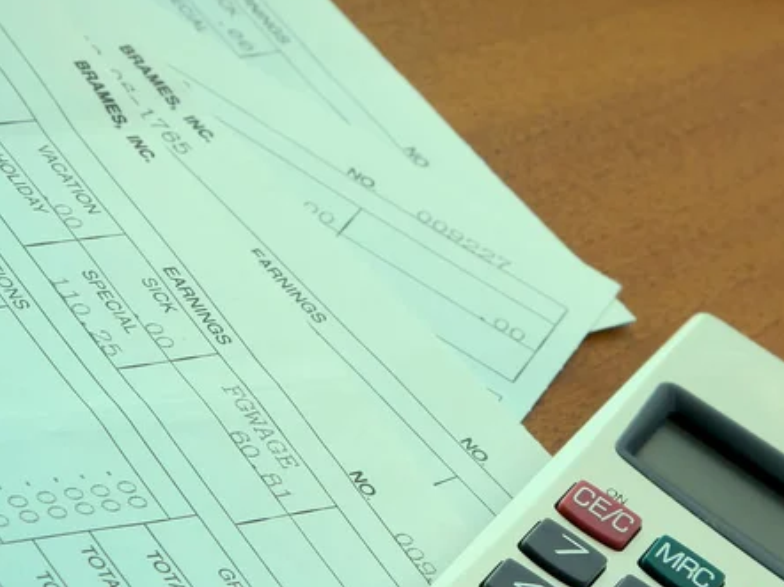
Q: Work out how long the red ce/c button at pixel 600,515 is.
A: 1 centimetre
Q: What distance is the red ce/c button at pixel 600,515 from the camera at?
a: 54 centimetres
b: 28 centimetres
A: b
